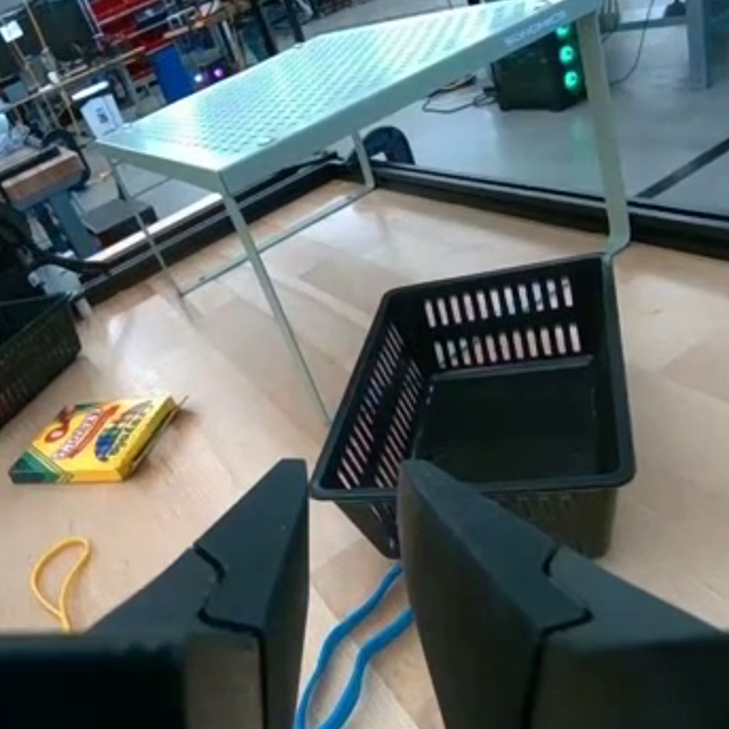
[request] For alignment with the black basket seen at (494, 410), would you move the gripper left or right? Reply in plain English.
[reply] Right, no doubt.
[request] What is the depth value of the black basket seen at (494, 410), in mm? Reply in plain English.
[reply] About 341 millimetres from the camera.
